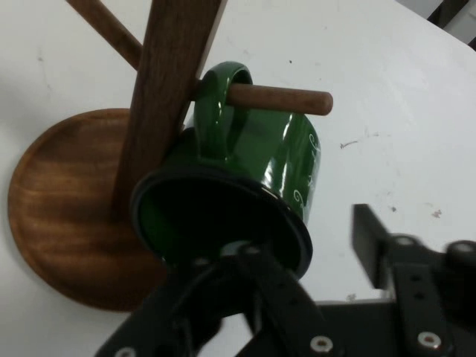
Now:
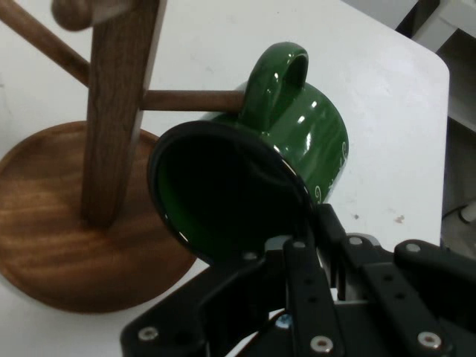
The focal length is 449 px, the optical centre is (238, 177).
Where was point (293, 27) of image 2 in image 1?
[327, 18]
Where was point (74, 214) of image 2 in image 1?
[107, 203]
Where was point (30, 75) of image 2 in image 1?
[63, 57]
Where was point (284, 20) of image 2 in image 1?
[318, 10]
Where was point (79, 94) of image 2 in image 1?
[111, 79]
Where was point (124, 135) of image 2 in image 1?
[170, 123]
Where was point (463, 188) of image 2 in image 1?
out of view
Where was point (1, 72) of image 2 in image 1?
[33, 53]
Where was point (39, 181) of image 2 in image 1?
[71, 168]
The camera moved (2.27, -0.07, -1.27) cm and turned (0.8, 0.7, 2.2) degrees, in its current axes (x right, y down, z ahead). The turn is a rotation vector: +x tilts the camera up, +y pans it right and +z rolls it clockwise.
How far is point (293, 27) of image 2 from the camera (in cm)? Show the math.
In image 1: (327, 18)
Lens distortion: small
Corrected for the turn = (327, 18) rotated by (-0.8, -0.7, -2.2) degrees = (315, 22)
Shift in x = 315 − 293 = 22 px
Pixels from centre = 315 − 238 = 77 px
Depth = (focal length × move right − pixels from centre × move ahead) ÷ shift = (449 × 2.27 − 77 × (-1.27)) ÷ 22 = (1019.23 − (-97.79)) ÷ 22 = 1117.02 ÷ 22 = 50.8 cm
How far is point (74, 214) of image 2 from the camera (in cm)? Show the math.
In image 1: (107, 203)
Lens distortion: small
Corrected for the turn = (107, 203) rotated by (-0.8, -0.7, -2.2) degrees = (102, 215)
Shift in x = 102 − 74 = 28 px
Pixels from centre = 102 − 238 = -136 px
Depth = (focal length × move right − pixels from centre × move ahead) ÷ shift = (449 × 2.27 − (-136) × (-1.27)) ÷ 28 = (1019.23 − 172.72) ÷ 28 = 846.51 ÷ 28 = 30.2 cm
